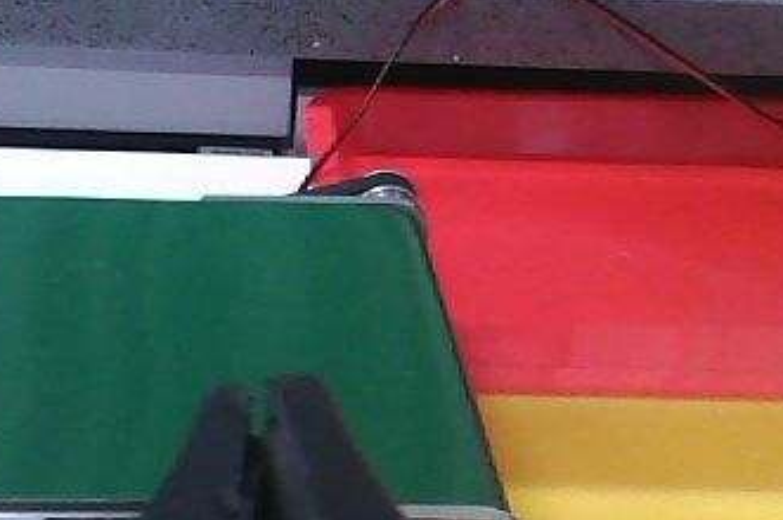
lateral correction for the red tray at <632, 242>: Right 16.1 centimetres
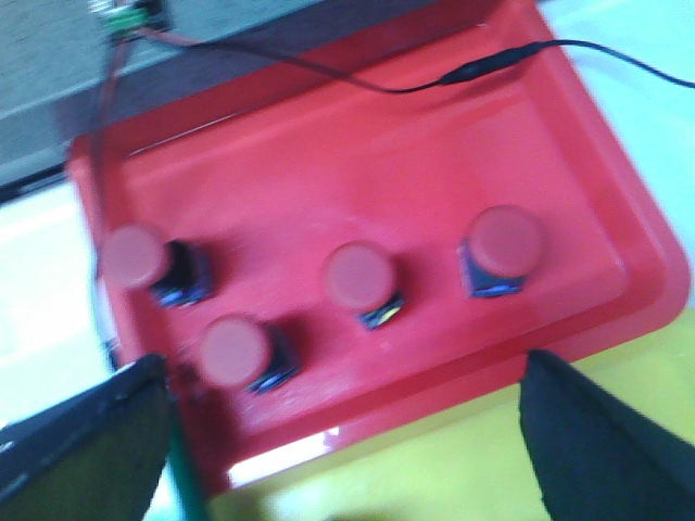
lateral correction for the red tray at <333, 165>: Left 1.2 centimetres
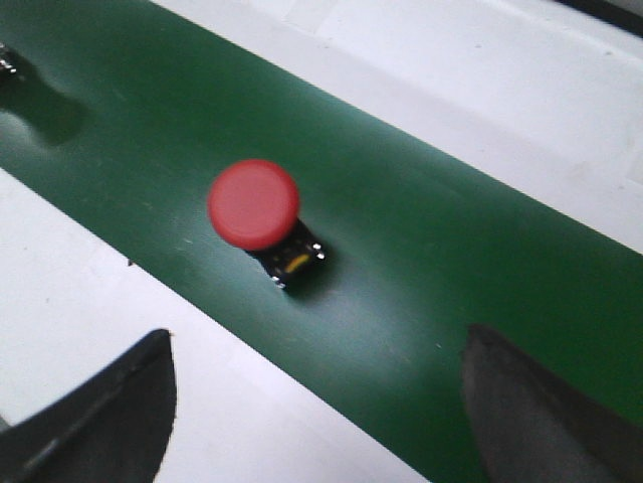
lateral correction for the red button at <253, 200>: Left 3.0 centimetres
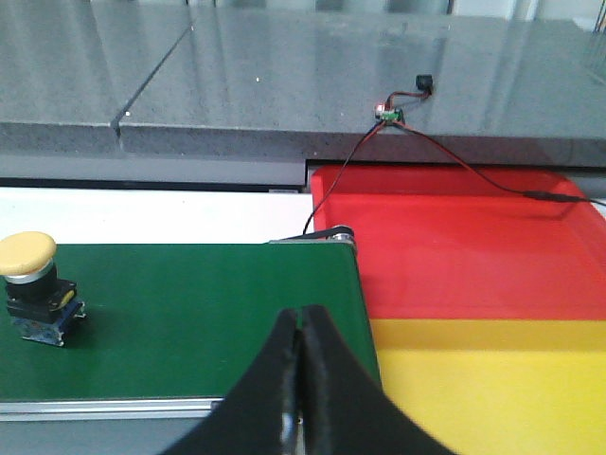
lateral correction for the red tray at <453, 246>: Right 16.4 centimetres
